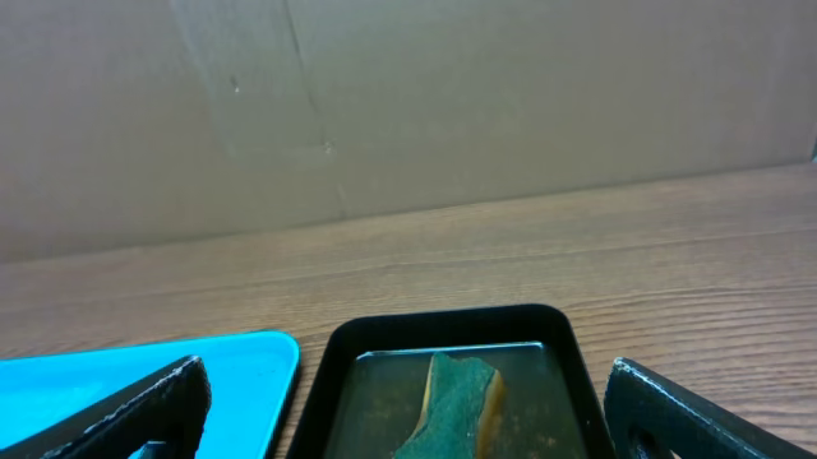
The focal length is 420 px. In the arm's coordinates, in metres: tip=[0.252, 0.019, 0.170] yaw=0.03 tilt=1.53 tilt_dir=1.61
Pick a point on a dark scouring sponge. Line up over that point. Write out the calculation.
Dark scouring sponge: at (452, 434)
Spot straight below the gripper: below the picture
Error right in the picture: about 0.002 m
Error up in the picture: about 0.101 m
Picture right, in the arm's axes = (cos(yaw), sin(yaw)) = (cos(0.03), sin(0.03)) = (1.000, 0.030)
Picture up, in the arm's axes = (-sin(yaw), cos(yaw)) = (-0.030, 1.000)
Move = error right * picture right + error up * picture up = 0.002 * (1.000, 0.030) + 0.101 * (-0.030, 1.000) = (-0.001, 0.101) m
New position = tip + move = (0.252, 0.019) + (-0.001, 0.101) = (0.251, 0.120) m
Length of the move = sqrt((-0.001)^2 + 0.101^2) = 0.101 m
Lined up before the move (within 0.02 m)? 0.101 >= 0.02, so no
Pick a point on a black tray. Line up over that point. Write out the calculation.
Black tray: at (361, 409)
Spot straight below the gripper: below the picture
Error right in the picture: about -0.066 m
Error up in the picture: about 0.148 m
Picture right, in the arm's axes = (cos(yaw), sin(yaw)) = (cos(0.03), sin(0.03)) = (1.000, 0.030)
Picture up, in the arm's axes = (-sin(yaw), cos(yaw)) = (-0.030, 1.000)
Move = error right * picture right + error up * picture up = -0.066 * (1.000, 0.030) + 0.148 * (-0.030, 1.000) = (-0.070, 0.146) m
New position = tip + move = (0.252, 0.019) + (-0.070, 0.146) = (0.182, 0.165) m
Length of the move = sqrt((-0.070)^2 + 0.146^2) = 0.162 m
Lined up before the move (within 0.02 m)? 0.162 >= 0.02, so no
